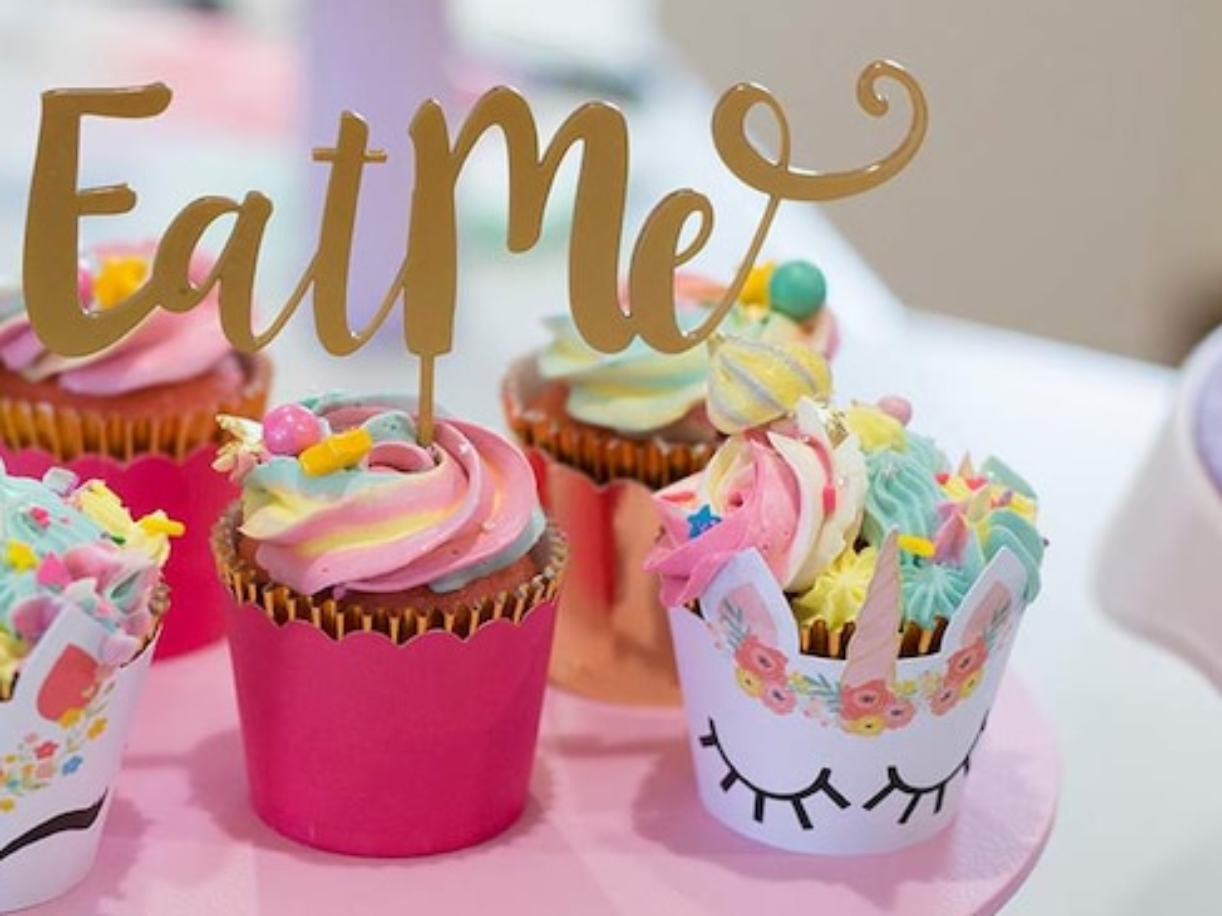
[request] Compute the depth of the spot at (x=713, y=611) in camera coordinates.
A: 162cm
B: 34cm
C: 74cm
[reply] C
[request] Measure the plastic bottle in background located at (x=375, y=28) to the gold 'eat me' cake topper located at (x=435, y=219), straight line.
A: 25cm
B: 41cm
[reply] B
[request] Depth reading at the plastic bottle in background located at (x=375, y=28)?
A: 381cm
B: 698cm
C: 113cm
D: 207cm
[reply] C
